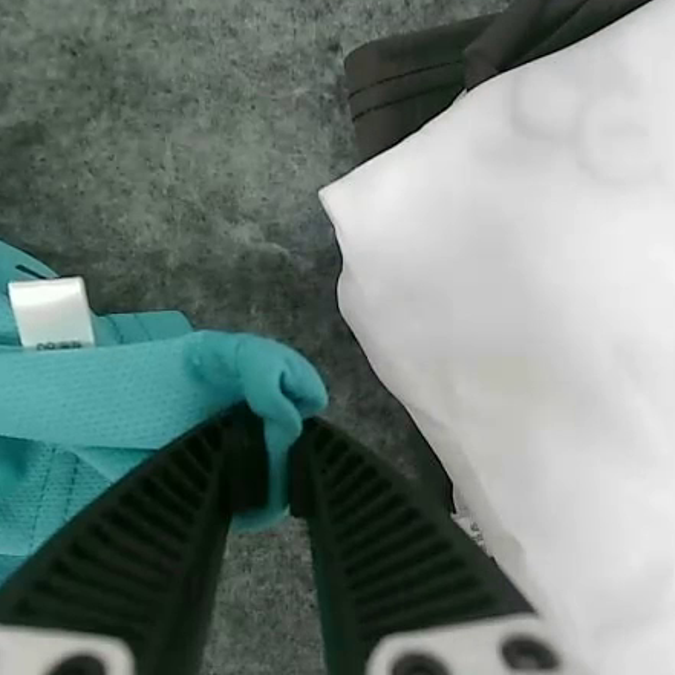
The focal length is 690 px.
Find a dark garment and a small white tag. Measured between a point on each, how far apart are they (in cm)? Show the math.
Dark garment: pixel (406, 78), depth ≈ 20.2 cm
Small white tag: pixel (52, 314), depth ≈ 14.3 cm
Gap across the image ≈ 10.6 cm
Depth gap = 20.2 - 14.3 = 5.9 cm
Total distance = √(gap across the image² + depth gap²) = √(10.6² + 5.9²) = 12.1 cm
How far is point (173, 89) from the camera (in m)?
0.200
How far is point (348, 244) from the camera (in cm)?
17.3
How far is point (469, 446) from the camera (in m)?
0.168
